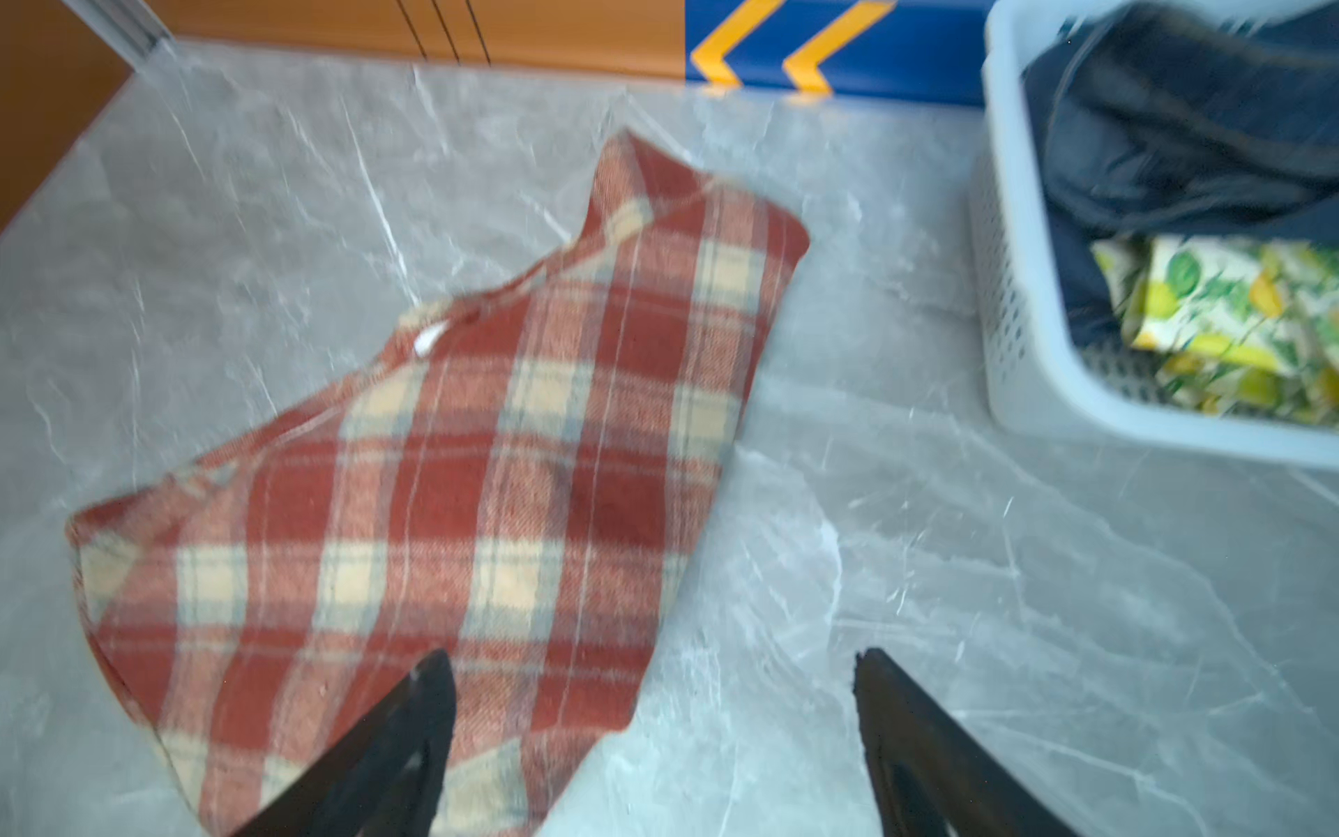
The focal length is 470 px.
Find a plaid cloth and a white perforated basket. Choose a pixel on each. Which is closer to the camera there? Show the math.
Plaid cloth: at (471, 503), depth ≈ 24.4 cm
White perforated basket: at (1062, 393), depth ≈ 18.9 cm
Compare the depths: 18.9 < 24.4
Answer: white perforated basket
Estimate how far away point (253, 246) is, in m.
0.39
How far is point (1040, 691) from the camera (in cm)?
24.2
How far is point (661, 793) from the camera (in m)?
0.24
